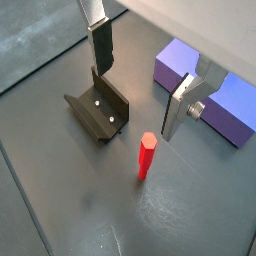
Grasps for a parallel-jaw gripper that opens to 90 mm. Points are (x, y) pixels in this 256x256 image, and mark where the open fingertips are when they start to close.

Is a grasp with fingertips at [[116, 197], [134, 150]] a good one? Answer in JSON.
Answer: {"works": false, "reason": "finger_hits_object"}

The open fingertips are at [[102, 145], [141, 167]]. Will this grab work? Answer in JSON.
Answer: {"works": false, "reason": "finger_hits_object"}

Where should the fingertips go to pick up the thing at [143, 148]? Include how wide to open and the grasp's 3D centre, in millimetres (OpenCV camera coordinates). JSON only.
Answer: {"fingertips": [[133, 149], [160, 158]], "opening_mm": 43, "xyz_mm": [34, 31, 245]}

